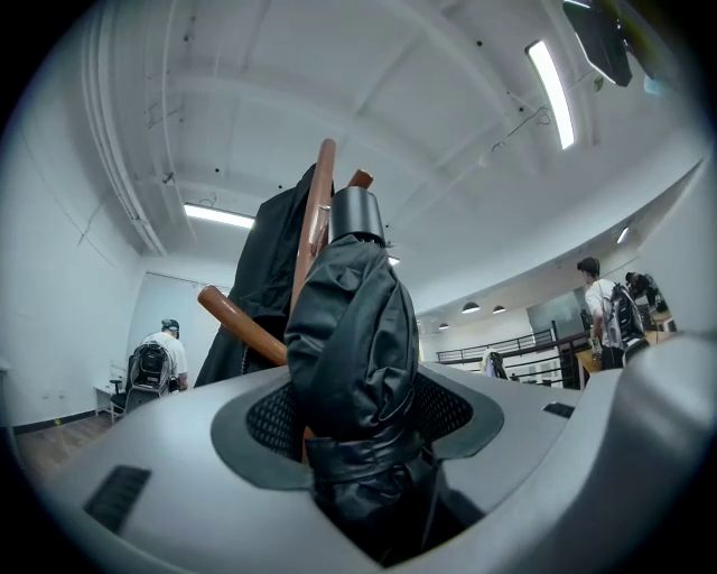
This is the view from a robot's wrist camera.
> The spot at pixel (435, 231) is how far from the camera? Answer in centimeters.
353.8 cm
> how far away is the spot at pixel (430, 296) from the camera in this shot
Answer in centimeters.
371.4 cm
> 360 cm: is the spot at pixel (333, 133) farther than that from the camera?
no
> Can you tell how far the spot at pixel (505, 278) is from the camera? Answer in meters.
2.378 m
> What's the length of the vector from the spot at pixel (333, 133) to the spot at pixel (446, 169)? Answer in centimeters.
183.6 cm
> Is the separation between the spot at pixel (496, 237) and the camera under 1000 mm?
no
